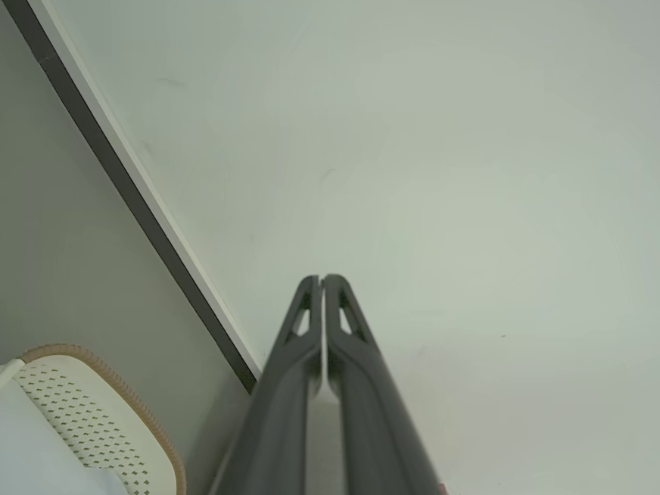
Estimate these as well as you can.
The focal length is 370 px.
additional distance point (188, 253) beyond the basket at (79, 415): 28.1 cm
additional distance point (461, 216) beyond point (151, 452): 15.8 cm
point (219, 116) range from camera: 57.3 cm
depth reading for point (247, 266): 71.5 cm
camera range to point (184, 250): 70.2 cm
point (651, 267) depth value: 61.0 cm
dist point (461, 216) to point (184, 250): 50.6 cm
